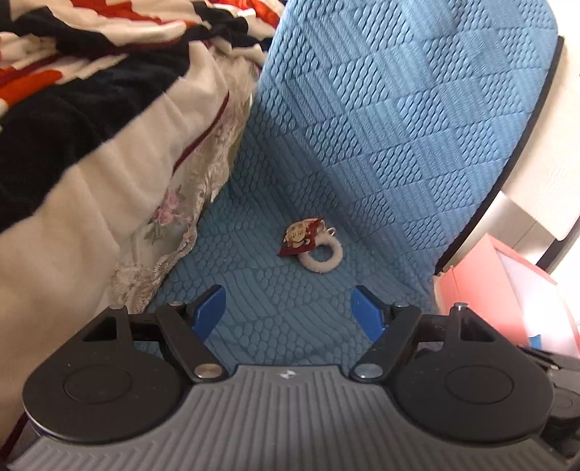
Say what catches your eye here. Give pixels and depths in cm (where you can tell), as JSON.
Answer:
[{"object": "blue backrest", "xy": [399, 109], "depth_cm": 30.8}, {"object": "pink box", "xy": [508, 290], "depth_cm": 27.4}, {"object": "white fluffy hair tie", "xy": [323, 258]}, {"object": "small red snack packet", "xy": [300, 237], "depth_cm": 36.9}, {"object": "blue quilted seat cushion", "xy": [297, 319], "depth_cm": 30.6}]

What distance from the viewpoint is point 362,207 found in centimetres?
40.8

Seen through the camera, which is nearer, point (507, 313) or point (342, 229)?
point (507, 313)

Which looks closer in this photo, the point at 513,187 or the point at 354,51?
the point at 354,51

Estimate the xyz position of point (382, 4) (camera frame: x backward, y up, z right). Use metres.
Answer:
(-0.231, 0.274, 0.115)

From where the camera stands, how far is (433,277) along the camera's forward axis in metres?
0.45

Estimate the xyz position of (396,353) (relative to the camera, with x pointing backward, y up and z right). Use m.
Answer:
(-0.068, -0.034, 0.031)

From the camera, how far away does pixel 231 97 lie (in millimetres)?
342

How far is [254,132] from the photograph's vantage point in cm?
35.2

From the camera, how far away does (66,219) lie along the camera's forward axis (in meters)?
0.13

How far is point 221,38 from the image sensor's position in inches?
14.05

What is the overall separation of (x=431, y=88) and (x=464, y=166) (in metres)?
0.12

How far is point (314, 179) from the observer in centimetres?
38.4

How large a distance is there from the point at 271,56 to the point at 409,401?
1.155 ft

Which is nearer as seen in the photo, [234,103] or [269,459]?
[269,459]

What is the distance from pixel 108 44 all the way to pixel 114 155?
0.18 meters

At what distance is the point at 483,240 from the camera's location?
36.5 centimetres

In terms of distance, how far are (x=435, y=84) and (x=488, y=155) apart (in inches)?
5.11
